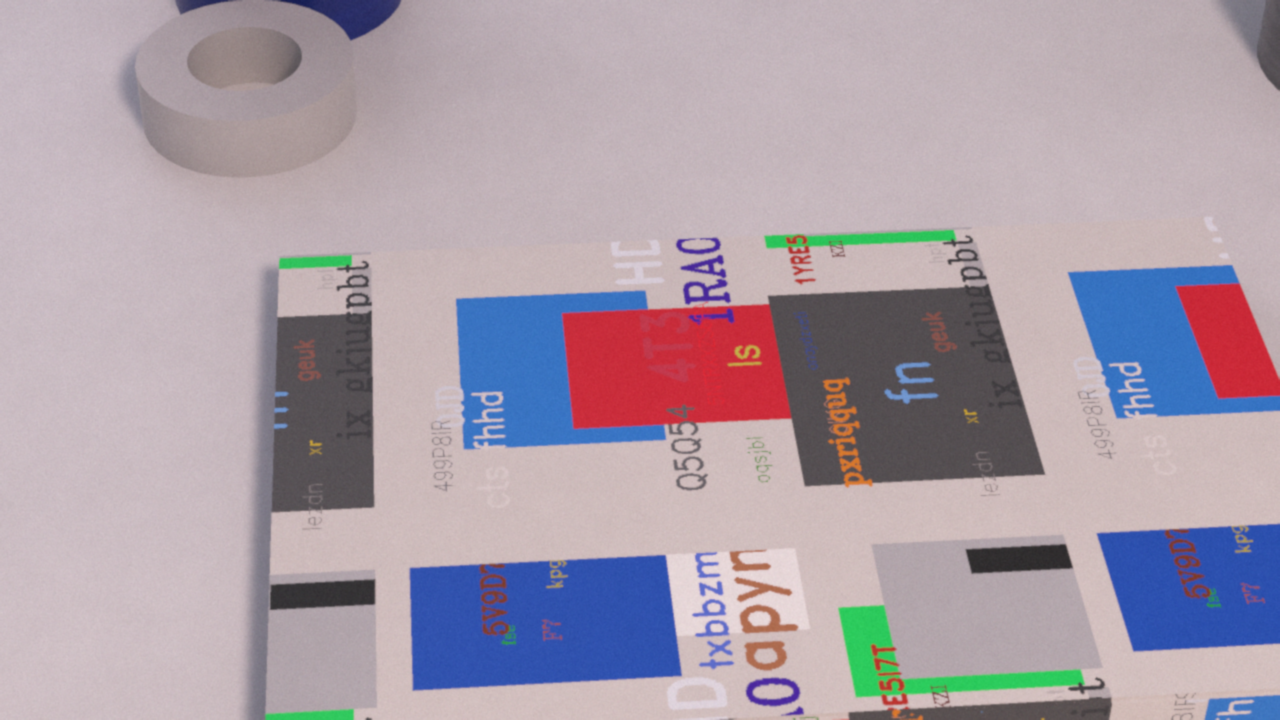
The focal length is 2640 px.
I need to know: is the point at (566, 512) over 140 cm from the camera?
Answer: no
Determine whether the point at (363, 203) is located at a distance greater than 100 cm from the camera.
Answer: no
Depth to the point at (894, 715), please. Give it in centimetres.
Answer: 55.9
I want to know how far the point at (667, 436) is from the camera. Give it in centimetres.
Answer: 62.4
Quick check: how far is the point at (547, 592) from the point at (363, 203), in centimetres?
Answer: 17.3
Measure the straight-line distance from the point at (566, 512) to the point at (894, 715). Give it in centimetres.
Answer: 9.3
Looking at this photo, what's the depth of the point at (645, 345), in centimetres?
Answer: 65.0
